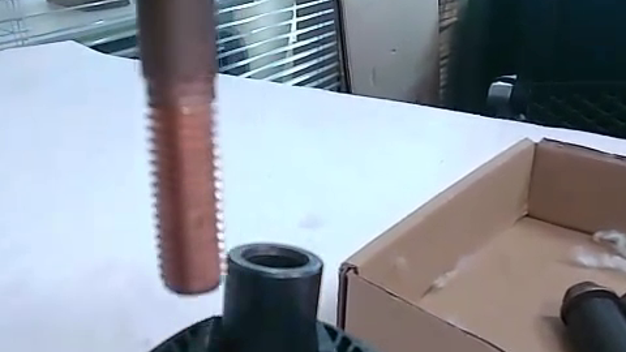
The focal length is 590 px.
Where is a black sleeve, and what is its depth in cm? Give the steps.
Position in the image: (271, 287)
Edges: (219, 337), (317, 347)
Span in the image = √((317 − 219)² + (347 − 337)²) = 99 px
Physical span ≈ 2.0 cm
Depth = focal length × physical span ÷ span in the image = 590 × 2.0 ÷ 99 = 11.9 cm
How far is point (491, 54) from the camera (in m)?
1.511
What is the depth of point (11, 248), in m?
0.320
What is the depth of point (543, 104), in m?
0.716
